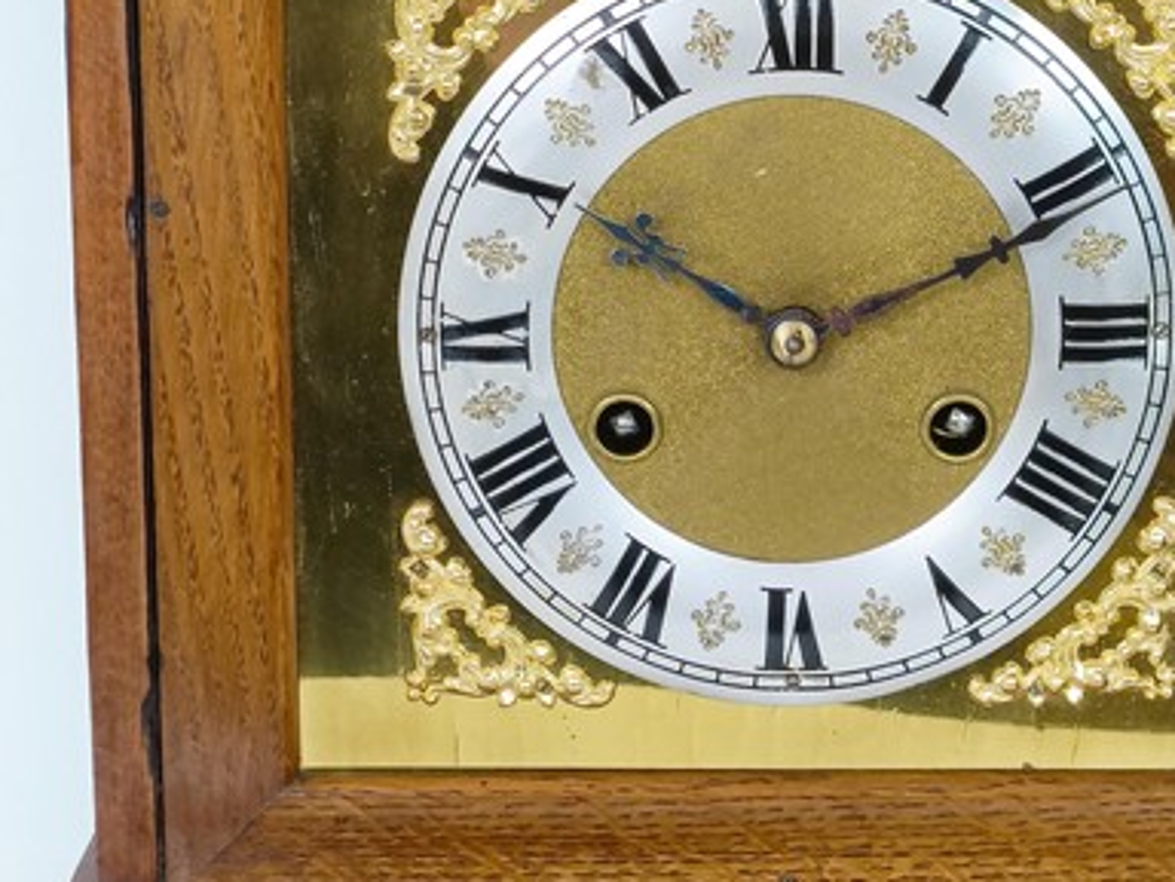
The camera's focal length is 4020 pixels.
Q: distance camera point 524,702
I need it in cm.
A: 80.6 cm.
Q: For this image, determine the depth of point 552,1. I need it in cm.
A: 78.5 cm.
Q: The textured gold dial at pixel 818,258 is how far from the camera? I need it in cm.
A: 79.1 cm.
Q: Not the pixel distance, the real one: how far is point 552,1 from the textured gold dial at pixel 818,258? I need it in cm.
A: 7.3 cm.
Q: What is the distance between point 175,595 and point 368,558, measured point to point? I need it in cm.
A: 3.9 cm.
